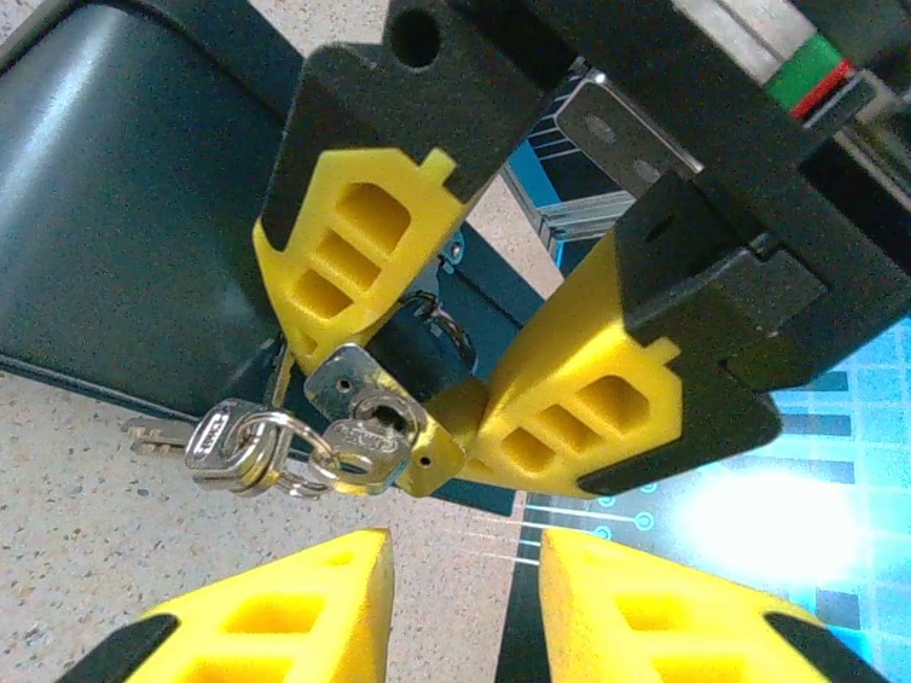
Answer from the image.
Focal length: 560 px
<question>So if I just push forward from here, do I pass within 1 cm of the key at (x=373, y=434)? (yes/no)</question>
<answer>No</answer>
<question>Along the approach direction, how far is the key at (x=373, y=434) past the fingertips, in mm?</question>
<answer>Around 15 mm forward.</answer>
